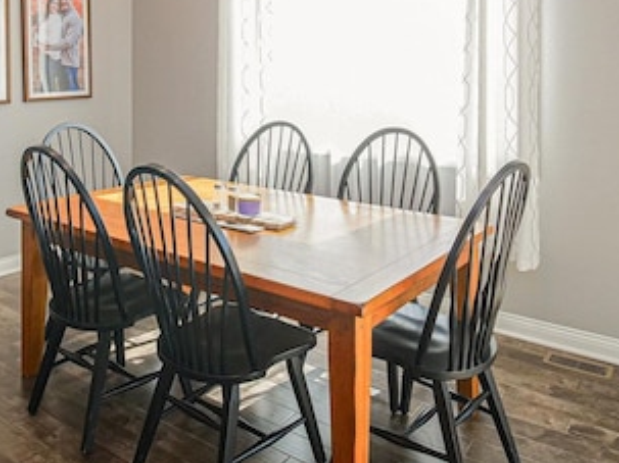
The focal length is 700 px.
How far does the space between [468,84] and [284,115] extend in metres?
1.21

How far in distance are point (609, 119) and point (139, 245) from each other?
2138 millimetres

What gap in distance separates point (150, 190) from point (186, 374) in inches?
53.9

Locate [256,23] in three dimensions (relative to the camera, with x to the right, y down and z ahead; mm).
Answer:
(-319, -1245, 4012)

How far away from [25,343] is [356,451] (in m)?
1.66

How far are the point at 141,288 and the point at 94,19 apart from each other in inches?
105

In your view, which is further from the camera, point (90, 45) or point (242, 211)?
point (90, 45)

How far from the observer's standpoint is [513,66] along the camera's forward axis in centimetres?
315

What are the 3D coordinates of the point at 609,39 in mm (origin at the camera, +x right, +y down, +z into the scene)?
(1296, -837, 2992)

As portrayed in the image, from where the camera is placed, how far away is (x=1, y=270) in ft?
14.2

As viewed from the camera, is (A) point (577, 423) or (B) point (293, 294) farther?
(A) point (577, 423)

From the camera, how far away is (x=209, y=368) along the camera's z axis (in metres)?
2.08

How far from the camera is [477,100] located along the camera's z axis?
3252mm

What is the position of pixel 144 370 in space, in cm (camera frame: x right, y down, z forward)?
(-73, 59, 312)

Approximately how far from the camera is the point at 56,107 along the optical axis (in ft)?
14.5

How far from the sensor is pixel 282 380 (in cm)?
304

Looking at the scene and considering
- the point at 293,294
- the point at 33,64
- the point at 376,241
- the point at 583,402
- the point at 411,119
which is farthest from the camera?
the point at 33,64

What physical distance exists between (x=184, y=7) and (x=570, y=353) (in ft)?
10.2

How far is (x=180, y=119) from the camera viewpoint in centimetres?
467

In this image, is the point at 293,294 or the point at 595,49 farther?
the point at 595,49

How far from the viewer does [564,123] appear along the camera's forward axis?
10.4ft

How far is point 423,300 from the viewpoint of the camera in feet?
11.7

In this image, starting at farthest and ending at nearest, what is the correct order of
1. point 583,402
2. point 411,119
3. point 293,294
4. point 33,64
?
1. point 33,64
2. point 411,119
3. point 583,402
4. point 293,294
